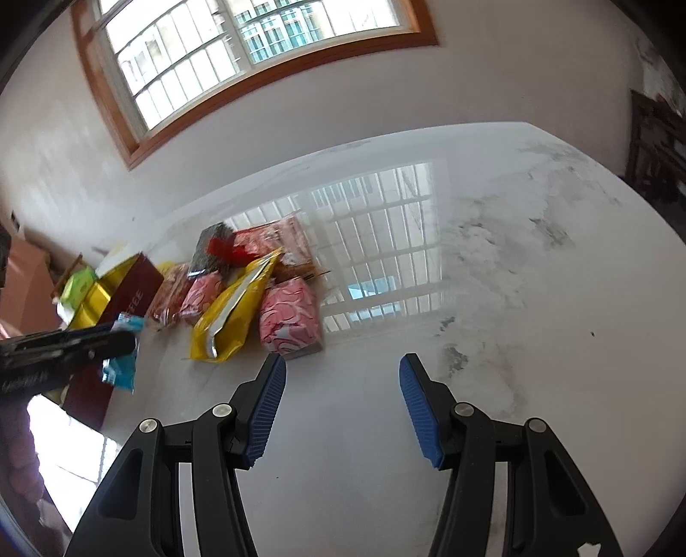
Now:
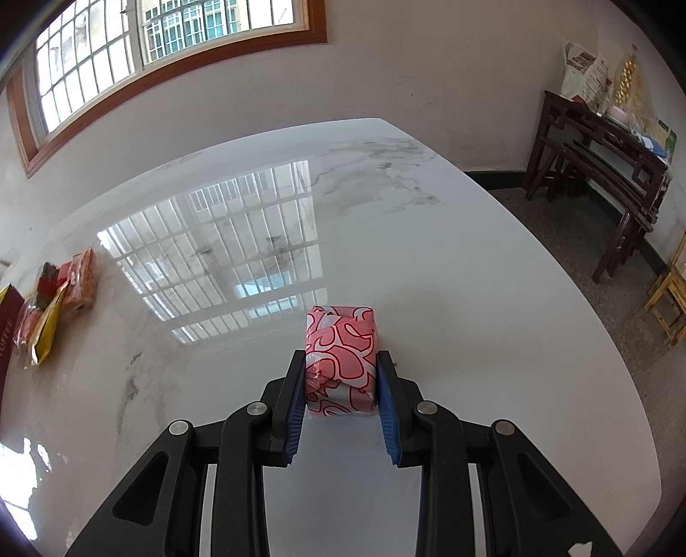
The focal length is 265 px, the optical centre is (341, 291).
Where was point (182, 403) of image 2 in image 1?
[529, 363]
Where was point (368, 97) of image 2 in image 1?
[485, 100]
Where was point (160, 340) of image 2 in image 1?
[474, 305]
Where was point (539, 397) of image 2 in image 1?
out of view
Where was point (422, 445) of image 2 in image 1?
on the gripper
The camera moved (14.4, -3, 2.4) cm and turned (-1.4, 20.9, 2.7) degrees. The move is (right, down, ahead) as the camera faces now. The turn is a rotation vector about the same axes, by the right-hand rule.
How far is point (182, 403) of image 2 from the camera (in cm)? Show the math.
In image 1: (529, 363)
Lens distortion: too large to triangulate
Estimated depth ≈ 11.8 cm
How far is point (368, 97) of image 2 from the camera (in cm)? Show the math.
In image 1: (485, 100)
Lens distortion: too large to triangulate
Estimated depth ≈ 89.4 cm
